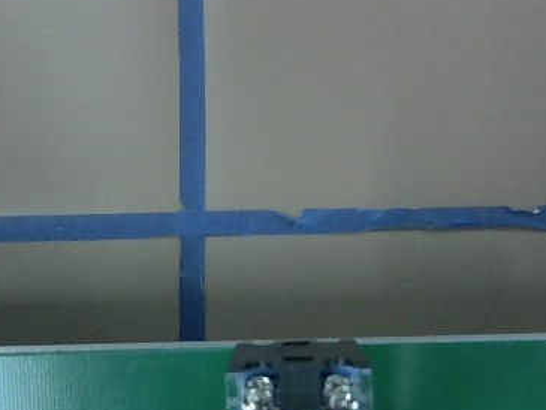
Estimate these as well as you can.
### Please verify whether the lens is less than 60 cm from the spot at (59, 20).
Yes

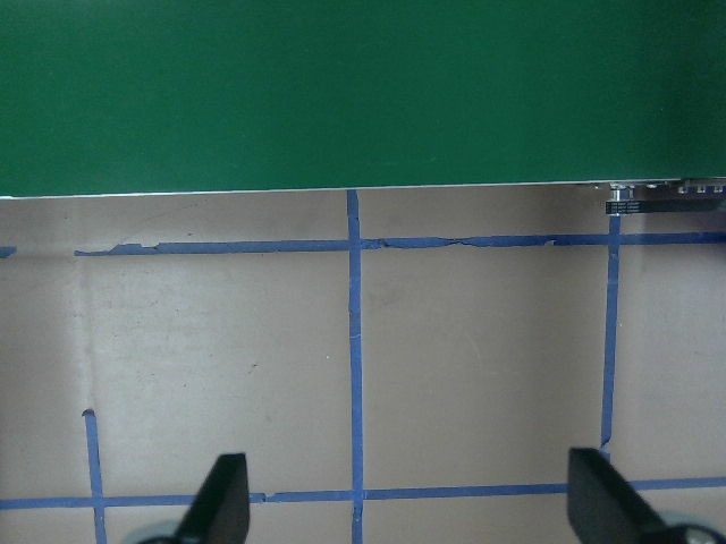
### Please verify whether the lens is less than 100 cm from the spot at (475, 453).
Yes

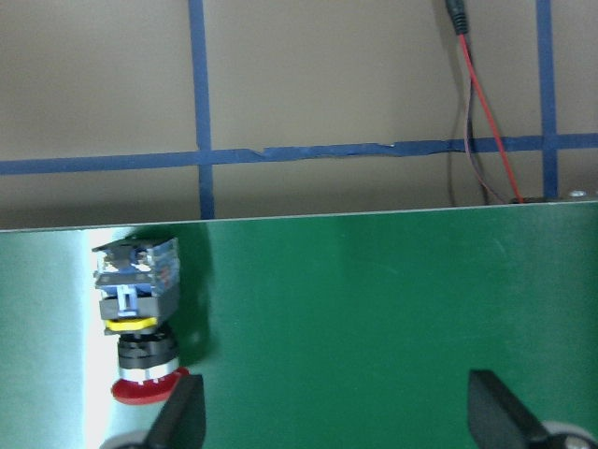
### Please verify whether the lens is less than 10 cm from the spot at (220, 17).
No

